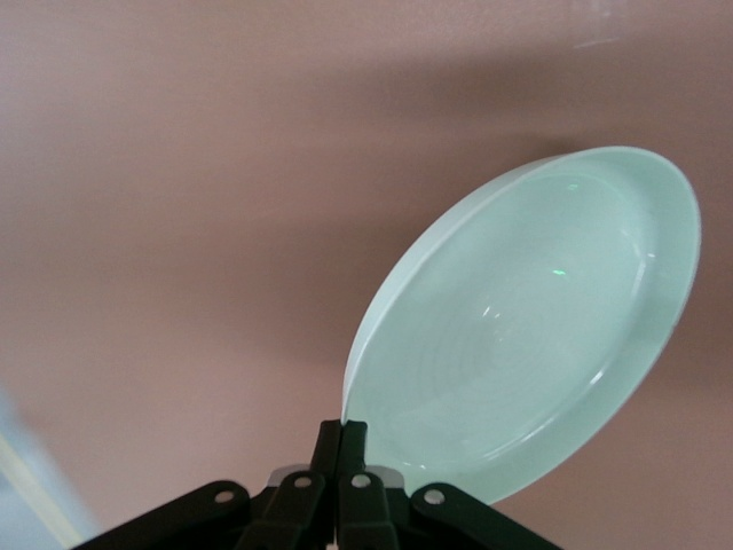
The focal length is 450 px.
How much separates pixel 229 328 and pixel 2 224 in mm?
238

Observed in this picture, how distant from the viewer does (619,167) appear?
167mm

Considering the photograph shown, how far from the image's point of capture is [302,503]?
0.352 feet

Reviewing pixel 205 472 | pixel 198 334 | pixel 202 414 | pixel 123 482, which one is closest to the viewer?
pixel 198 334

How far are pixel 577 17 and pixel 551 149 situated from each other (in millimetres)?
66

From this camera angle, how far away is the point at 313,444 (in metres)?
0.456

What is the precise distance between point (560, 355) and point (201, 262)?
0.290 meters

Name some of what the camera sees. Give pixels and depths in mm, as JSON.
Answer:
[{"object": "plate", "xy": [540, 332], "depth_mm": 196}]

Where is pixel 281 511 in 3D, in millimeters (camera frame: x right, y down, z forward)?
(-20, 53, 101)

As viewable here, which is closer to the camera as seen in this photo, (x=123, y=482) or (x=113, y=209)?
(x=113, y=209)

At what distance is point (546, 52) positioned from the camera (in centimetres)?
23.4

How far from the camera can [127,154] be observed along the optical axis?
0.337 metres

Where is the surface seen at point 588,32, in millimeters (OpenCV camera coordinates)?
(112, -127, 225)

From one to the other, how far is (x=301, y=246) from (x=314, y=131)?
88 millimetres

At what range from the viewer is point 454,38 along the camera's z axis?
242 mm

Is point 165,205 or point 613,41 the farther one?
point 165,205

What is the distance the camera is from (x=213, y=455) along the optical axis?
519 mm

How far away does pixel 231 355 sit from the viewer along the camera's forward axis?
42.2 cm
